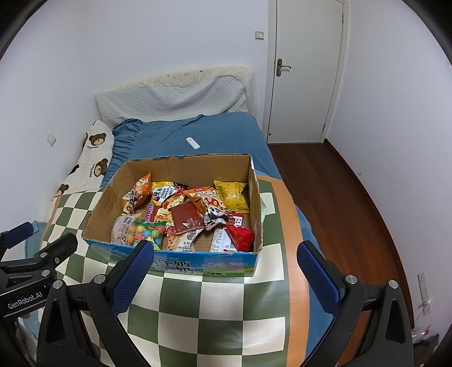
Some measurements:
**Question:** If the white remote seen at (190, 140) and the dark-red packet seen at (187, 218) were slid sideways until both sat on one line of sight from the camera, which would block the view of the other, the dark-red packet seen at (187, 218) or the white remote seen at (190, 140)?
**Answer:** the dark-red packet

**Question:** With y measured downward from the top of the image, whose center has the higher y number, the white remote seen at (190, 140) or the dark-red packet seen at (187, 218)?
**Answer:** the dark-red packet

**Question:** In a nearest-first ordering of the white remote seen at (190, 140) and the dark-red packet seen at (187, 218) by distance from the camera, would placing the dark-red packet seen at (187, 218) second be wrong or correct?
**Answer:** wrong

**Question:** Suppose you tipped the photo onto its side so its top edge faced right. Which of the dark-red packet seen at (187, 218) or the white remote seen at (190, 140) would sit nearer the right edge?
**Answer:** the white remote

